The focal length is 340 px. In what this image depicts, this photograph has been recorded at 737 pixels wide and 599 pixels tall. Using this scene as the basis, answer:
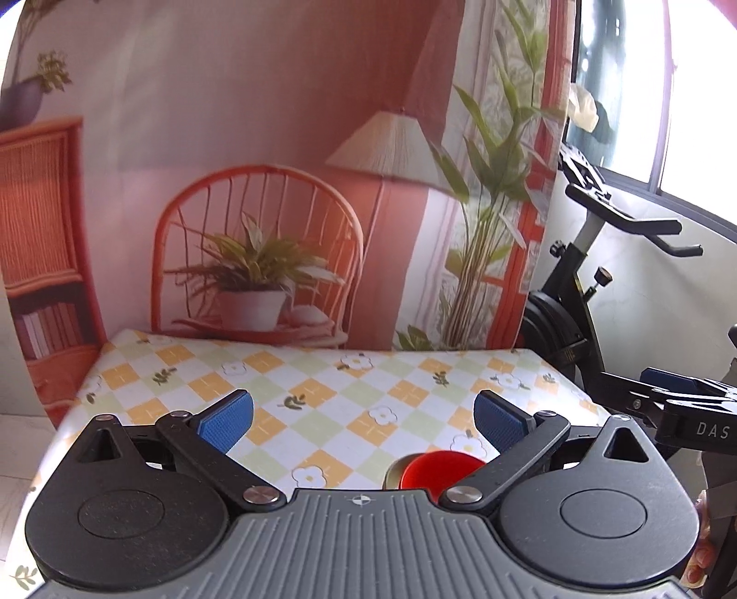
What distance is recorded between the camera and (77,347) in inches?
21.54

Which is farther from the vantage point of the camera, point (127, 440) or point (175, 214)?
point (175, 214)

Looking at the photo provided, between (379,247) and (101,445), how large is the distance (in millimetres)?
669

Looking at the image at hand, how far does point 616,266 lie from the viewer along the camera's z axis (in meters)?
0.971

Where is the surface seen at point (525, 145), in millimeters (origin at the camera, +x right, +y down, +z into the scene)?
(401, -405, 703)

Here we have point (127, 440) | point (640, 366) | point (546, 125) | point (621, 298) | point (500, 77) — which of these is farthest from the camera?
point (621, 298)

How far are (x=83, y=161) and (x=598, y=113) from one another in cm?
174.5

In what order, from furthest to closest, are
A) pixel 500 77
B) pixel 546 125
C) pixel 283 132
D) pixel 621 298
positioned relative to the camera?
pixel 621 298 → pixel 546 125 → pixel 500 77 → pixel 283 132

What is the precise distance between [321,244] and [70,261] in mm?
507

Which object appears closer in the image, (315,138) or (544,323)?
(315,138)

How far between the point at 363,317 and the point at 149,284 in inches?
18.52

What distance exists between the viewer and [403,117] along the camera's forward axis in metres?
0.574

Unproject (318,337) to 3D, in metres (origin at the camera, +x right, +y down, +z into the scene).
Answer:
(-0.097, 0.059, 0.770)

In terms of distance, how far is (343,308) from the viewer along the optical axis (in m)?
0.765

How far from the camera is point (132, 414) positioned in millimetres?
400

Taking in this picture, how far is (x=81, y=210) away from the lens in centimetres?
43.1

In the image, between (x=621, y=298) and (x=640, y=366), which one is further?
(x=621, y=298)

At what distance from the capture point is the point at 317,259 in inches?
26.80

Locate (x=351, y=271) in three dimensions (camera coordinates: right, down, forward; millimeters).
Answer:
(-21, -85, 721)

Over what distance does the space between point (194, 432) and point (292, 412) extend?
426 mm

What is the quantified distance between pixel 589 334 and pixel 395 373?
2.047 feet

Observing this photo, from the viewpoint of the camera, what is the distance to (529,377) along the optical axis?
2.229 feet

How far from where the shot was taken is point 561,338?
900mm
